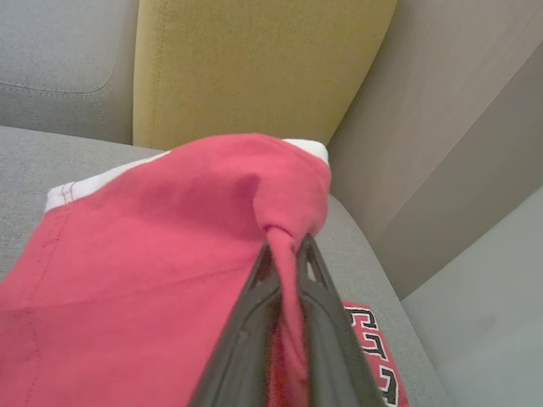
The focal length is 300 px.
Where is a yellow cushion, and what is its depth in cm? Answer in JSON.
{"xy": [256, 49], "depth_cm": 35.8}
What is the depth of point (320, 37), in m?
0.366
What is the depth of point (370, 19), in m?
0.370
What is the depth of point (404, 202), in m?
0.380
